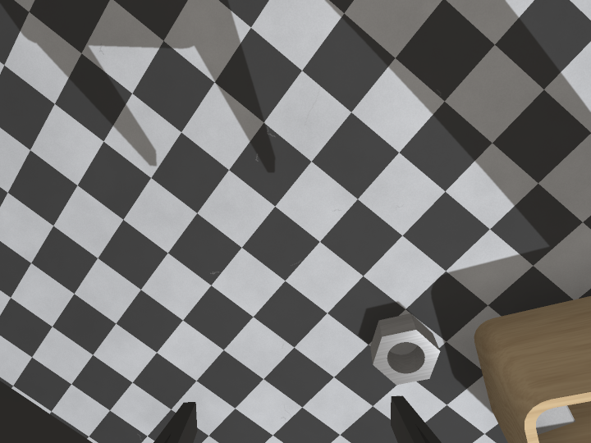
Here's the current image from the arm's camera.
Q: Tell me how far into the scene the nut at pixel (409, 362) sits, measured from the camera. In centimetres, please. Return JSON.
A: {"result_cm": 26.5}
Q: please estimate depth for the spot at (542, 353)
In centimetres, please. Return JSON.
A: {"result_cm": 21.7}
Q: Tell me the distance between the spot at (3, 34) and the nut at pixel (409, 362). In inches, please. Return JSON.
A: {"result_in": 13.3}
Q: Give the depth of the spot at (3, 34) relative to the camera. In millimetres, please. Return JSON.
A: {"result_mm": 239}
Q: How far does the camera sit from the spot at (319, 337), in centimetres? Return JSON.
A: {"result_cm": 27.8}
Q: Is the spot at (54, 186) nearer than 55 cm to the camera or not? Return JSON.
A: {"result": true}
